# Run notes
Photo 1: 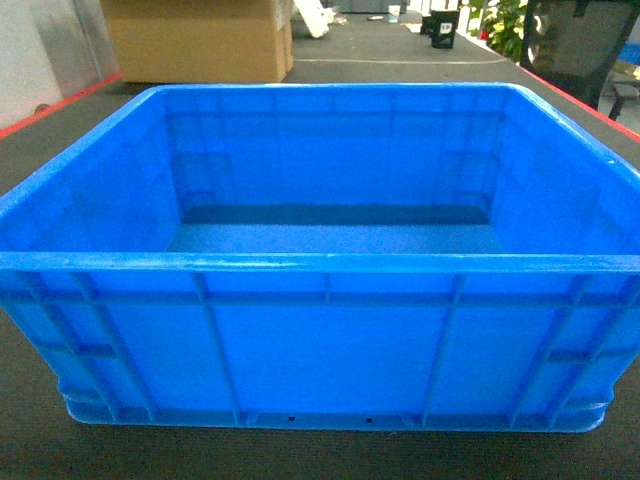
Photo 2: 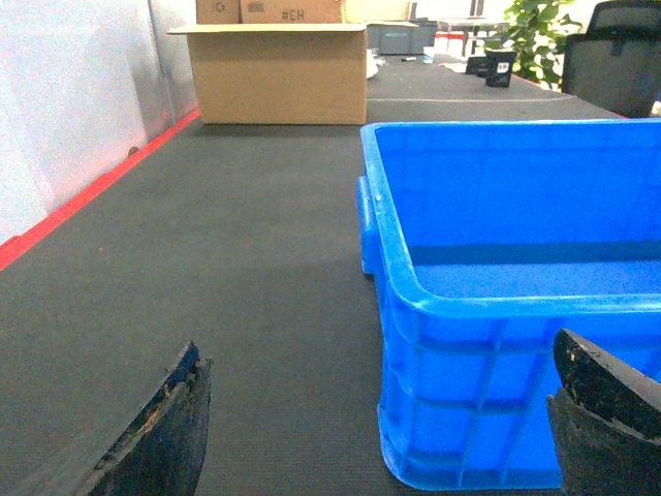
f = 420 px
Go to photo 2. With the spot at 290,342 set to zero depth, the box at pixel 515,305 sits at -8.4 in.
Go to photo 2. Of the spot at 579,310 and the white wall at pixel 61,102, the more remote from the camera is the white wall at pixel 61,102.
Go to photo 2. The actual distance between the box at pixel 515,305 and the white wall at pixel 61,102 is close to 32.9 in.
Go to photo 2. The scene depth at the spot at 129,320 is 17.6 in.
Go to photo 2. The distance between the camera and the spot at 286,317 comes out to 17.5 in.
